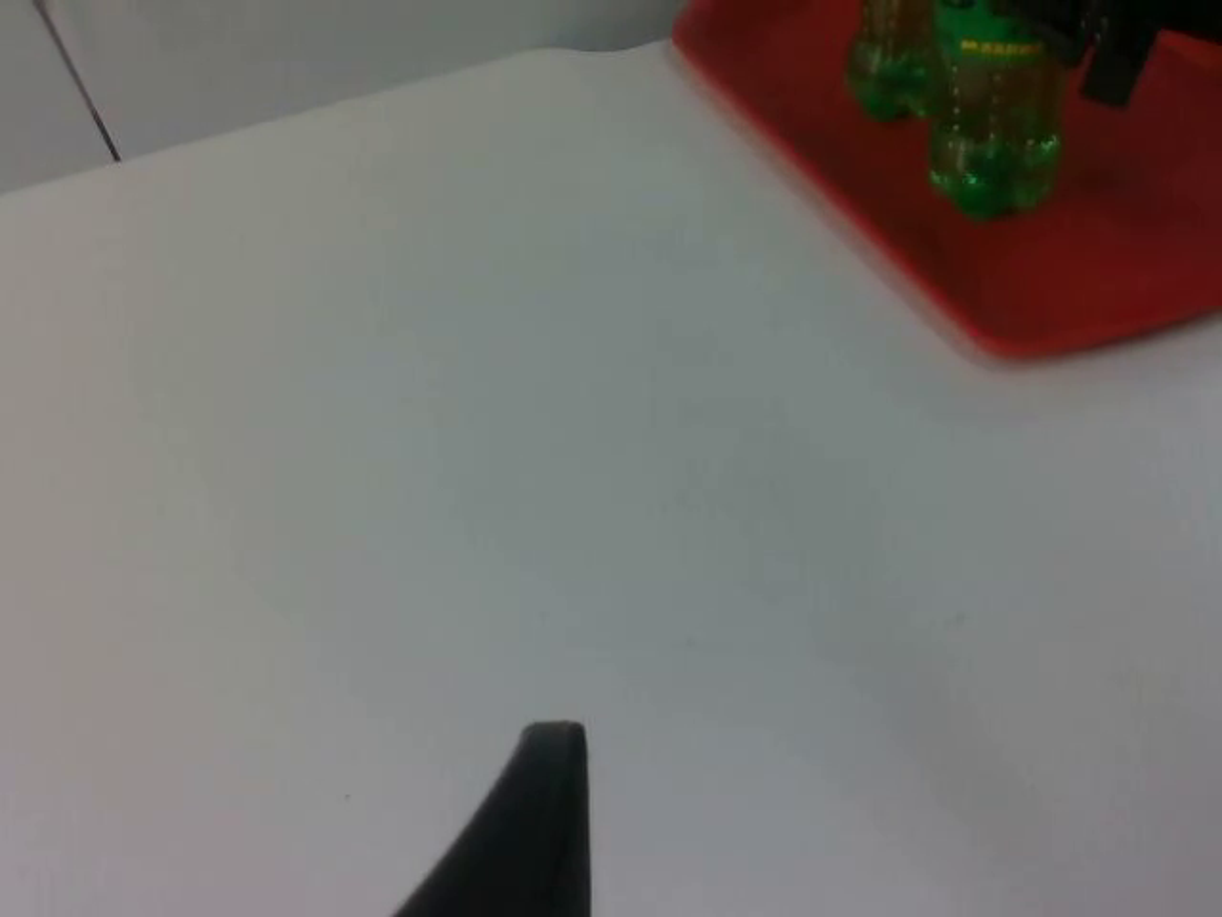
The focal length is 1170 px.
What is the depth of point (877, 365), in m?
0.538
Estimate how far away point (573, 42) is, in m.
0.750
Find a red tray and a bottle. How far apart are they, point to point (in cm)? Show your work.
Red tray: pixel (1117, 258), depth ≈ 56.7 cm
Bottle: pixel (995, 94), depth ≈ 54.6 cm
Difference across the image ≈ 9.7 cm
Depth difference = 56.7 - 54.6 = 2.1 cm
Total distance = √(difference across the image² + depth difference²) = √(9.7² + 2.1²) = 9.9 cm
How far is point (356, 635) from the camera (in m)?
0.469
